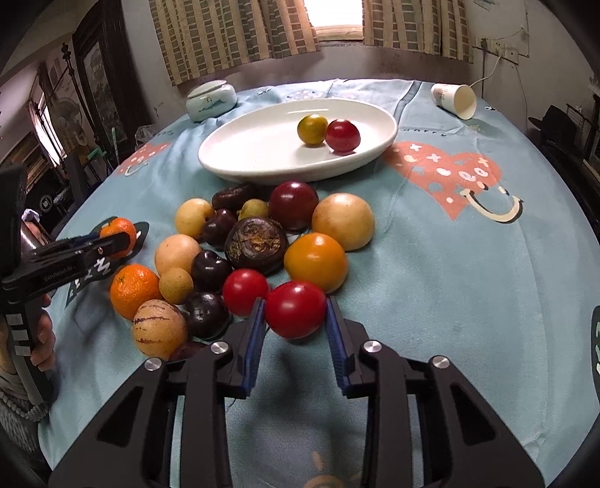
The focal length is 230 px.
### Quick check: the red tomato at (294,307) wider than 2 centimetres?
Yes.

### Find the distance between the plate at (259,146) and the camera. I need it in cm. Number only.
29.8

